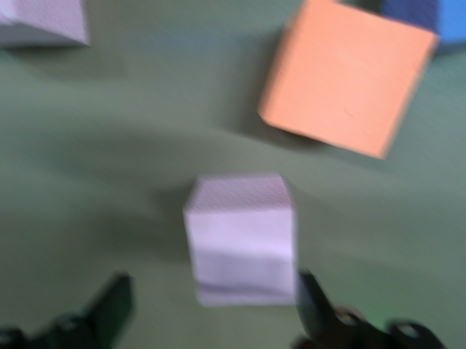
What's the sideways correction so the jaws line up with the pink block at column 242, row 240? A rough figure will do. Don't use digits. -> Right fifteen millimetres
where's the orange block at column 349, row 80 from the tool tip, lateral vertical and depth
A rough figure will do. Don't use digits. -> Right sixty-three millimetres, up one hundred seven millimetres, back twenty-four millimetres
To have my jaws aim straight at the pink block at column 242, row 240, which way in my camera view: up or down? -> Up
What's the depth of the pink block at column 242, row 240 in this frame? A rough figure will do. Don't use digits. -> One hundred forty-four millimetres
